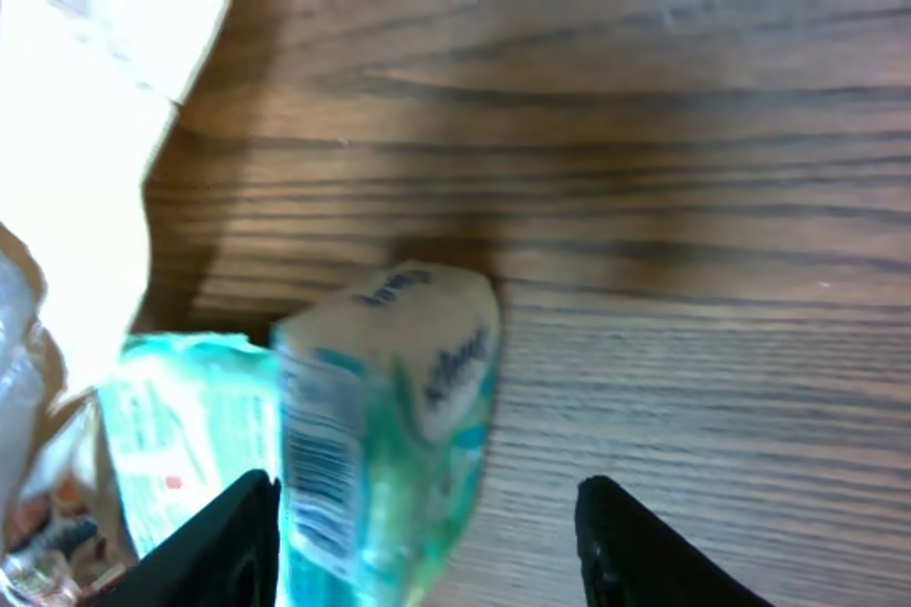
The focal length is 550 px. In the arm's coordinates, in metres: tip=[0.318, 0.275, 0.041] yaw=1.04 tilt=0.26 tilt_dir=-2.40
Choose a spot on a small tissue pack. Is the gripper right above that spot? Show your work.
Small tissue pack: at (392, 405)
Going straight down, the gripper lands at: (472, 430)
Error right in the image ≈ -0.010 m
Error up in the image ≈ 0.016 m
Image right, in the arm's axes = (cos(yaw), sin(yaw)) = (cos(1.04), sin(1.04)) = (0.506, 0.862)
Image up, in the arm's axes = (-sin(yaw), cos(yaw)) = (-0.862, 0.506)
Move = error right × image right + error up × image up = -0.010 × (0.506, 0.862) + 0.016 × (-0.862, 0.506) = (-0.019, -0.001) m
Target = tip + move = (0.318, 0.275) + (-0.019, -0.001) = (0.299, 0.274) m
Distance to move = √((-0.019)² + (-0.001)²) = 0.019 m
Lined up (within 0.02 m)? 0.019 < 0.02, so yes
